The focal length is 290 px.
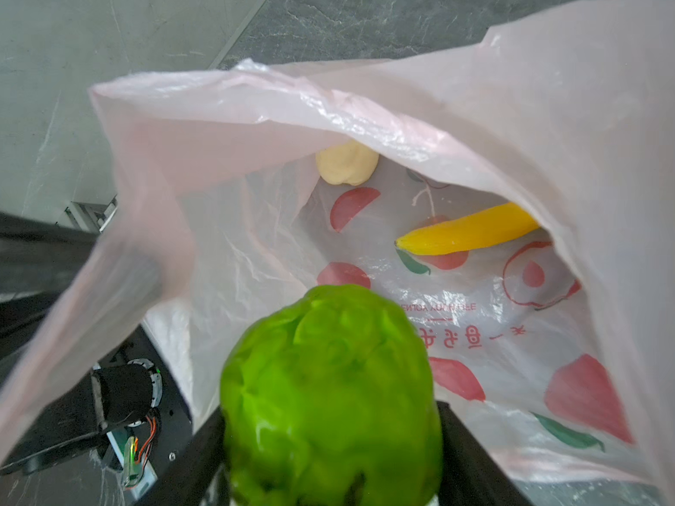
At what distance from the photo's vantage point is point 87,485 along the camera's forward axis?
14.40 inches

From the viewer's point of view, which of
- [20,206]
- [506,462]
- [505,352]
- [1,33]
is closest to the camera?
[506,462]

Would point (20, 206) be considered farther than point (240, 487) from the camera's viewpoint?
Yes

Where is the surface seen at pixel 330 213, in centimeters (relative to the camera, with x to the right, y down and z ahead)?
(-0.8, -4.1, 32.8)

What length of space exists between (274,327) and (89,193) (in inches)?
22.34

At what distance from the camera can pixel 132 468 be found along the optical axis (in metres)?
0.34

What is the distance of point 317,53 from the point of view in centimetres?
37.5

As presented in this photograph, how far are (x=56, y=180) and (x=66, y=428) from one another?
0.37m

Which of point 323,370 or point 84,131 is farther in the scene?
point 84,131

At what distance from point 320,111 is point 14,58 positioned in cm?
49.4

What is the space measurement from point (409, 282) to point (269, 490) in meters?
0.23

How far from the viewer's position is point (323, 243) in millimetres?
324

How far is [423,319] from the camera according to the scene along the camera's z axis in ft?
0.91

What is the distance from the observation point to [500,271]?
26.2 cm

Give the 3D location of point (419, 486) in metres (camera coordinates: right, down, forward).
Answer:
(0.020, 0.054, 0.072)

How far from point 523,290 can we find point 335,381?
24.2 centimetres

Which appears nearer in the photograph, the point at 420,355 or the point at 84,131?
the point at 420,355

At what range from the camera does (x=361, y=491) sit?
6.8 cm

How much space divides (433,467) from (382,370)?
0.083ft

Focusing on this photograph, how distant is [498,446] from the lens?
194 millimetres

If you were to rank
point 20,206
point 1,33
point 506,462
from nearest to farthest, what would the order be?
point 506,462 < point 1,33 < point 20,206

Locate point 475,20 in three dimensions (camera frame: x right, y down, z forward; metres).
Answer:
(0.151, -0.239, 0.316)

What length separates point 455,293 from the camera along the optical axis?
0.27 meters
